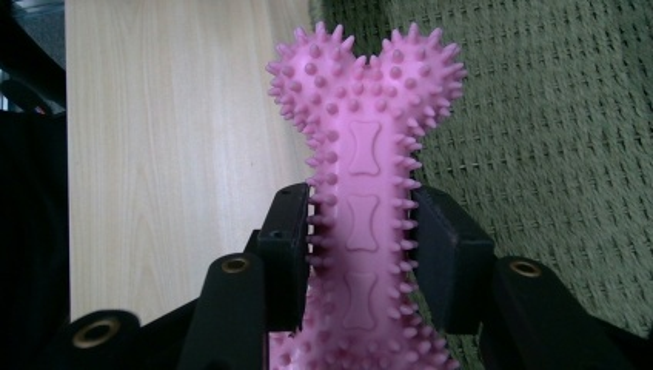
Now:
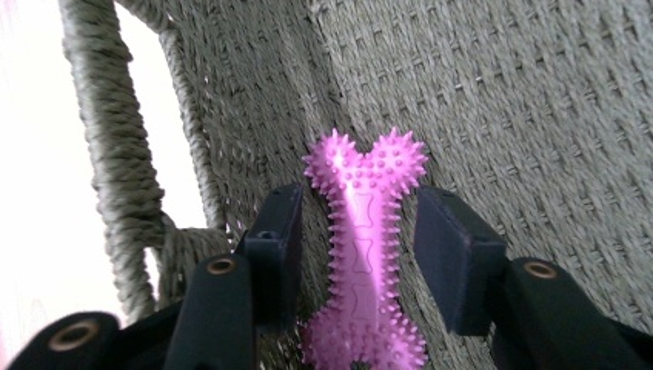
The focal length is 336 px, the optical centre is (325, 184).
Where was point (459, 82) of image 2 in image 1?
[504, 157]
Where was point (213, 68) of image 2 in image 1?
hidden
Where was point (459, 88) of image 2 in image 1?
[503, 162]
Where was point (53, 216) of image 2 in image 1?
[171, 203]
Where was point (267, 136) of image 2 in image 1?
hidden
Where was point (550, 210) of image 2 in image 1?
[557, 256]
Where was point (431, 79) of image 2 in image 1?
[485, 152]
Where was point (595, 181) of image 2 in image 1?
[589, 240]
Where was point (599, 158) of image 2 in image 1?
[594, 225]
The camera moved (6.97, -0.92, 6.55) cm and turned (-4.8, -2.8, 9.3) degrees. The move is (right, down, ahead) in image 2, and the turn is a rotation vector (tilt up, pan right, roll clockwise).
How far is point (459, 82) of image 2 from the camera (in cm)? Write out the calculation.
In image 1: (504, 157)
Lens distortion: small
Without the rotation = (504, 157) rotated by (4.8, 2.8, -9.3) degrees = (519, 96)
Shift in x = 519 − 459 = 60 px
Pixels from centre = 519 − 325 = 194 px
Depth = (focal length × move right − pixels from centre × move ahead) ÷ shift = (336 × 6.97 − 194 × 6.55) ÷ 60 = (2341.92 − 1270.7) ÷ 60 = 1071.22 ÷ 60 = 17.9 cm
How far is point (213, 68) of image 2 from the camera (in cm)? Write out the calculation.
In image 1: hidden, so can't triangulate
Estimated depth ≈ 17.2 cm
